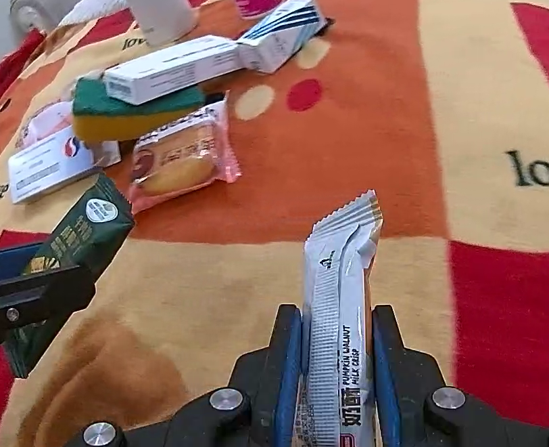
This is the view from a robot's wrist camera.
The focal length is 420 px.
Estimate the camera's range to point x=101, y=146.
309 mm.
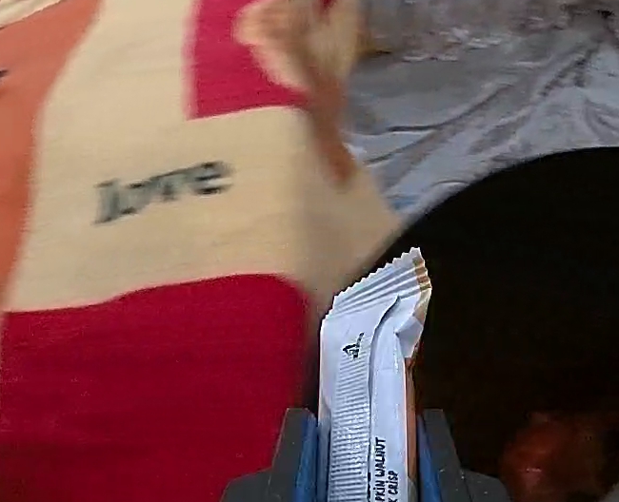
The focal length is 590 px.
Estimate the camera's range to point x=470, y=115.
926 mm.
